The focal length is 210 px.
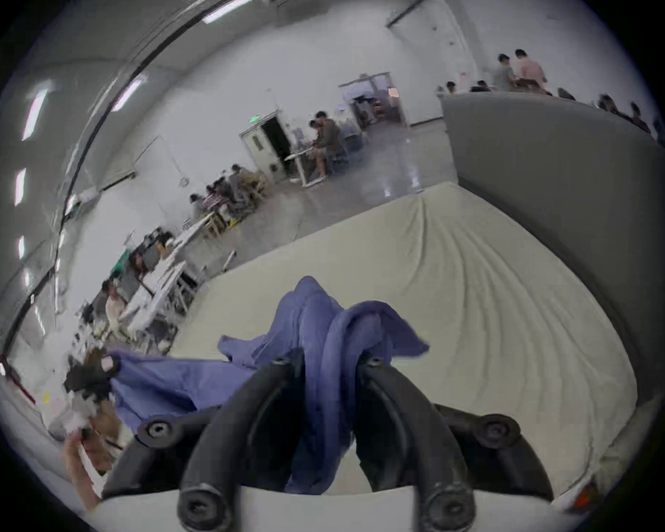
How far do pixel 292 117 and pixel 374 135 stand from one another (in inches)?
109.86

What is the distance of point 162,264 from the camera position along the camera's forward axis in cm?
181.0

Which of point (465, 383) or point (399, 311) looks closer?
point (465, 383)

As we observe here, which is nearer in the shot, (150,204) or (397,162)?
(397,162)

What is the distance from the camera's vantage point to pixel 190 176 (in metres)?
5.897

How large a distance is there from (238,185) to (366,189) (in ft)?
9.831

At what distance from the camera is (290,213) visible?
10.993ft

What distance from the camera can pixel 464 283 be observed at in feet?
1.884

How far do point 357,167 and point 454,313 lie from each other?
3987 millimetres

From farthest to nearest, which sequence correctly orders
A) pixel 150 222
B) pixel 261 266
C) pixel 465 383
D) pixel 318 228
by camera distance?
pixel 150 222, pixel 318 228, pixel 261 266, pixel 465 383

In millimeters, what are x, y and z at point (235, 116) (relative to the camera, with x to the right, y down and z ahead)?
(-3068, -4790, 4962)

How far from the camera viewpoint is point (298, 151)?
390.8 centimetres

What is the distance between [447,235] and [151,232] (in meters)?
10.899

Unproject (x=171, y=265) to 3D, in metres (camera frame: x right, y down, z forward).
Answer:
(-1.551, 0.004, 1.583)

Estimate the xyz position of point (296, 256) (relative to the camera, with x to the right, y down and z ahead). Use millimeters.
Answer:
(-204, -53, 1149)

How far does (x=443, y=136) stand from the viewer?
3.717 metres

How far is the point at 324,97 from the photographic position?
4.915 m

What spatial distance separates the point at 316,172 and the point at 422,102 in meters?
4.845

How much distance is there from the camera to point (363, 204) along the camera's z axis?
8.269 ft

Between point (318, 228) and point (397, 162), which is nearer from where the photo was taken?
point (318, 228)

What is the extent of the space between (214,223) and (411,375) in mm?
5155

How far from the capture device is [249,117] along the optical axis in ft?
16.612

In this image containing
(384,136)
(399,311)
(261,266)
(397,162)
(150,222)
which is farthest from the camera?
(150,222)
